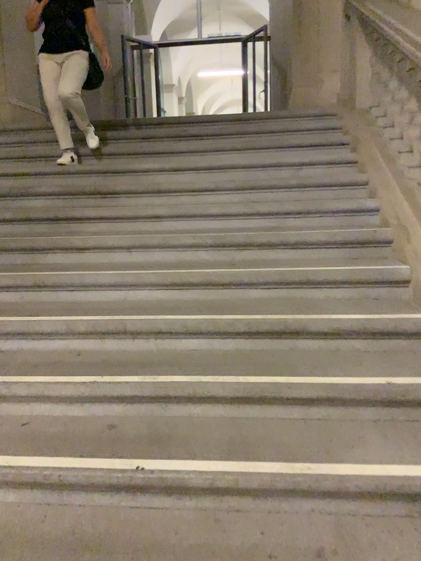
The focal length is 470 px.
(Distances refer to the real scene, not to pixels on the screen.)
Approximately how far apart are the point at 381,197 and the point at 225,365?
4.90 ft

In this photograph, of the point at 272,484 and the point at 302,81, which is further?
the point at 302,81

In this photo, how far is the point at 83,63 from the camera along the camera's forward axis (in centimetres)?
344

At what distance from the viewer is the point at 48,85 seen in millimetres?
3461

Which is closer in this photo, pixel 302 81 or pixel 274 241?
pixel 274 241

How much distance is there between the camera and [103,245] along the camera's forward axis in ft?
8.87

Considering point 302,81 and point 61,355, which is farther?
point 302,81

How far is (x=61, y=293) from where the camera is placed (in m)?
2.37

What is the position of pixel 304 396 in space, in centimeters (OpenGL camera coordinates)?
(35, -45, -173)

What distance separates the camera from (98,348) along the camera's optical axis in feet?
6.75

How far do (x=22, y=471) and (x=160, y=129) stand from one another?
130 inches

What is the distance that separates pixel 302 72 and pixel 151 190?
2.12 m

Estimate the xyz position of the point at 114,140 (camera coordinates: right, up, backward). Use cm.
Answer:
(-83, 116, -403)

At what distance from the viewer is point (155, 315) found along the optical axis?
2182 millimetres

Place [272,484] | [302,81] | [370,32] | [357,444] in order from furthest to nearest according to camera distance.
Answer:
1. [302,81]
2. [370,32]
3. [357,444]
4. [272,484]

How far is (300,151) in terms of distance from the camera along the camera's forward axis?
368 cm

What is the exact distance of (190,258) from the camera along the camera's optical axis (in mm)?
2506

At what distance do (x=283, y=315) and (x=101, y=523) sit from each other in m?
1.09

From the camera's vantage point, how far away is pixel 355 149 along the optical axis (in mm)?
3492

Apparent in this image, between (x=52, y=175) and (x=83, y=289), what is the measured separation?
1.45 m

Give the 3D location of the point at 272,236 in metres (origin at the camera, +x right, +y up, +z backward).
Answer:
(0.35, 0.21, -2.64)

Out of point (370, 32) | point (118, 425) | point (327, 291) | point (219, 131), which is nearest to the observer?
point (118, 425)

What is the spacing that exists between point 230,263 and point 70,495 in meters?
1.34
